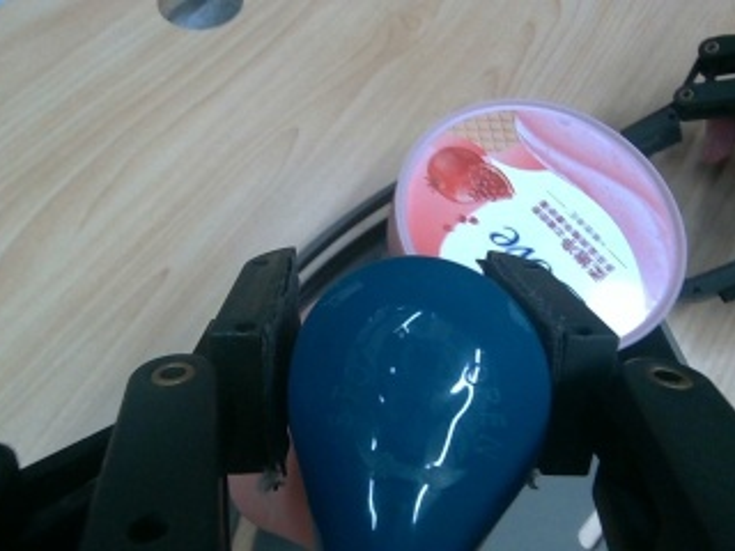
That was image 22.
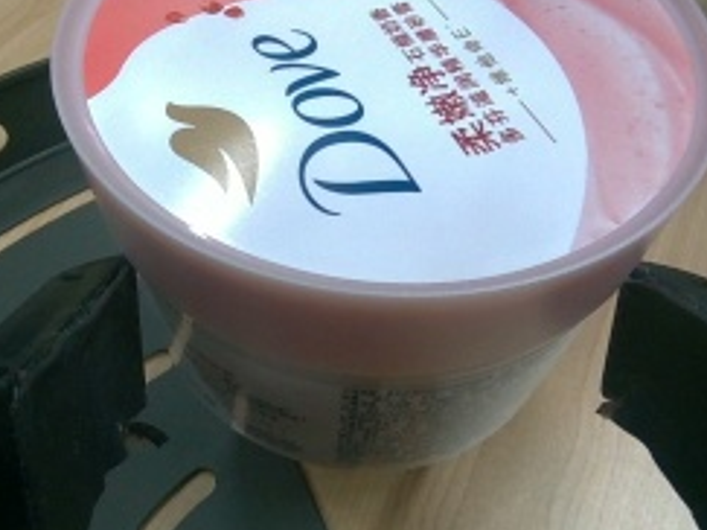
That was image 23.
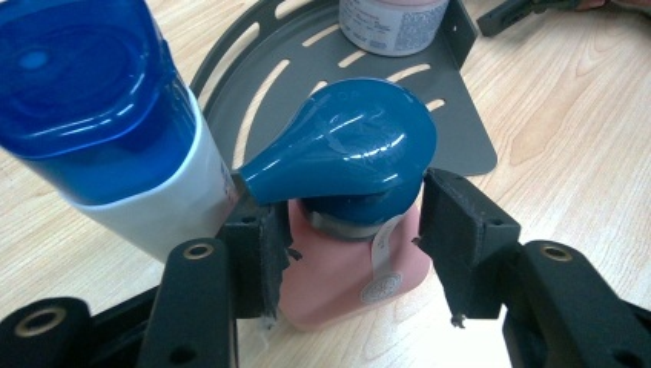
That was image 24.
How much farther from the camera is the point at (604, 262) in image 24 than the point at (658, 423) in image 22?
15.6 centimetres
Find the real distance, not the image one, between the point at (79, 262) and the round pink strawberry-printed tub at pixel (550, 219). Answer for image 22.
19.8 centimetres
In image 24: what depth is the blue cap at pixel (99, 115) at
5.7 centimetres
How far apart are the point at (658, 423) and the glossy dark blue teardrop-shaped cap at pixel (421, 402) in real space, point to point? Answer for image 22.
3.0 centimetres
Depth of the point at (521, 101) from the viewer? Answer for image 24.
28.1 centimetres
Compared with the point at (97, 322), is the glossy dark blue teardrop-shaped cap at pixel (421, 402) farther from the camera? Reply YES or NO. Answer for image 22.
NO
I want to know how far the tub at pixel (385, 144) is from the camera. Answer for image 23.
7.4 centimetres
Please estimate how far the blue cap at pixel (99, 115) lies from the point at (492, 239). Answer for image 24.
8.3 centimetres
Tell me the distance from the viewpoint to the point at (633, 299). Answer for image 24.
20.9 centimetres
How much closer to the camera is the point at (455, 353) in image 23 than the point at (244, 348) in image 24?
11.2 centimetres
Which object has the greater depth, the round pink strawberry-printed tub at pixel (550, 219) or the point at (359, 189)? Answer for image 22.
the point at (359, 189)
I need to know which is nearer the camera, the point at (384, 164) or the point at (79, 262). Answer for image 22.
the point at (79, 262)
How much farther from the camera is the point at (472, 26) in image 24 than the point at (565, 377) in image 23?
7.4 centimetres
